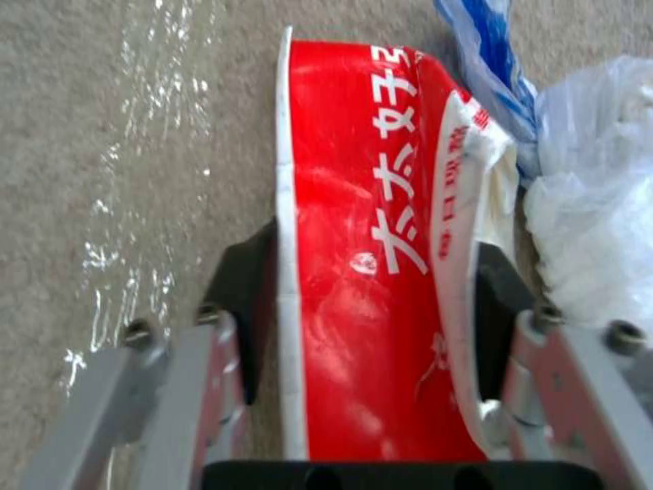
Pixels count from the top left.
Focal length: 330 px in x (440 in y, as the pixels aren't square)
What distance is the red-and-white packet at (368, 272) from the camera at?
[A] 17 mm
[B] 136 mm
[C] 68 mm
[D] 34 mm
[B] 136 mm
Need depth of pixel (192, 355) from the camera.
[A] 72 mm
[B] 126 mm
[A] 72 mm
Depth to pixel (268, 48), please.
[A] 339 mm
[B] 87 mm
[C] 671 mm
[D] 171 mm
[D] 171 mm
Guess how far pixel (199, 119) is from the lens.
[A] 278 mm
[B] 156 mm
[B] 156 mm
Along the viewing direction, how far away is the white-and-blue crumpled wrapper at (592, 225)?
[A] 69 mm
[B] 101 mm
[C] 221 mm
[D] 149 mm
[D] 149 mm
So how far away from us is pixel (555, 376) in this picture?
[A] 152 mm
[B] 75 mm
[B] 75 mm
